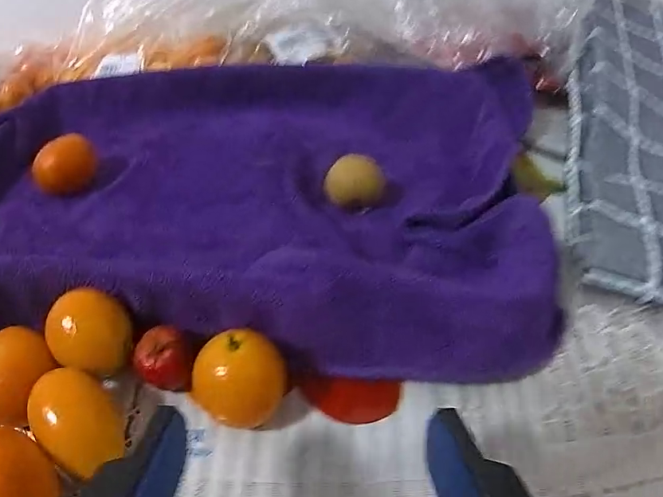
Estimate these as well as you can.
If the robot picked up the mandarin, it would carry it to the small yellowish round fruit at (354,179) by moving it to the right in the frame.
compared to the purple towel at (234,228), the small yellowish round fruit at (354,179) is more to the right in this shot.
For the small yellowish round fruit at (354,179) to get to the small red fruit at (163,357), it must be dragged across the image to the left.
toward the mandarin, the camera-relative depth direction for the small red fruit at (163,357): farther
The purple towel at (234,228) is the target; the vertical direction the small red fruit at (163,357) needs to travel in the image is up.
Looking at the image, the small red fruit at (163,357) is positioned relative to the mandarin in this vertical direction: down.
